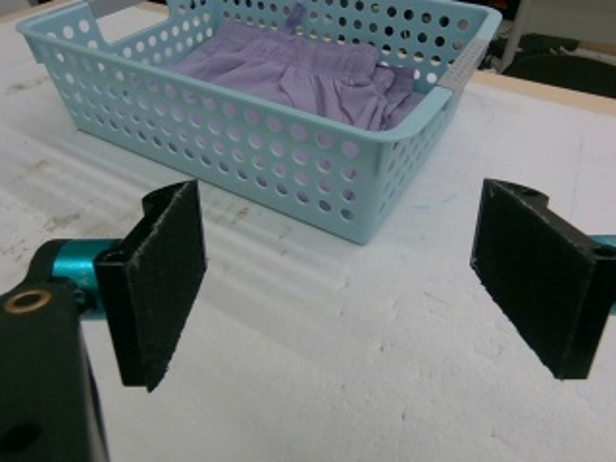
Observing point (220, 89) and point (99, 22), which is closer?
point (220, 89)

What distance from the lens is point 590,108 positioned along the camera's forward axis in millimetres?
371

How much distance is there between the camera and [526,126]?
0.35m

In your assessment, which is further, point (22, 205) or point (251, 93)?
point (251, 93)

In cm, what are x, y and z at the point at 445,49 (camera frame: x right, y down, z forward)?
(11.3, -14.9, 34.1)

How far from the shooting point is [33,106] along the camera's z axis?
1.235 ft

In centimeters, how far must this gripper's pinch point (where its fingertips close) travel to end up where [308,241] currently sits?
14.4

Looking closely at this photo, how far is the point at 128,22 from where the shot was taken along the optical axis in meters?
0.53

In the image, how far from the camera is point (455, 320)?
21.7 centimetres

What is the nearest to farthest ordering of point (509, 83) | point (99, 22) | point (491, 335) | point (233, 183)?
point (491, 335)
point (233, 183)
point (509, 83)
point (99, 22)

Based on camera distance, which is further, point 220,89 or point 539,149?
point 539,149

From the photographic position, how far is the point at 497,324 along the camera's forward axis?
0.21 meters

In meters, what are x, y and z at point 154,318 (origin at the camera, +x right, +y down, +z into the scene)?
(-0.030, 0.017, 0.081)

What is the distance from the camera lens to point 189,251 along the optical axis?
0.10m

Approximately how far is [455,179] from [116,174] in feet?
0.81

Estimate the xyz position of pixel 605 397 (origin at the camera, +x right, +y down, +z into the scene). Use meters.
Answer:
(0.134, 0.075, 0.188)

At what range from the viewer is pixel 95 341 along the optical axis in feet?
0.68

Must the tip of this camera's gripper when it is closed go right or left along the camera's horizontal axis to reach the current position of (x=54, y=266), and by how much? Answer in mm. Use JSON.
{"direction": "left", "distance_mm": 57}

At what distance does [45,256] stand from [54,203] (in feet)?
0.77

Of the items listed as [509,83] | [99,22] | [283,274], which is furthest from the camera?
[99,22]

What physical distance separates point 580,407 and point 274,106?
0.655 ft

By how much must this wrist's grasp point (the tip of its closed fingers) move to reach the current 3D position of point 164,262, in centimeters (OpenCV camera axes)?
(-3.8, 0.0, -2.6)

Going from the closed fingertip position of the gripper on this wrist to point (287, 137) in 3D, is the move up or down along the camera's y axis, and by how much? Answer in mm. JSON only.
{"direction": "up", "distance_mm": 56}

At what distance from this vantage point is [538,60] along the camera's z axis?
3.249ft

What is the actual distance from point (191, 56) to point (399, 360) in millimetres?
364

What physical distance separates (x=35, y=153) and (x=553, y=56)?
111.1 centimetres

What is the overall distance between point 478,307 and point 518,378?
0.04 m
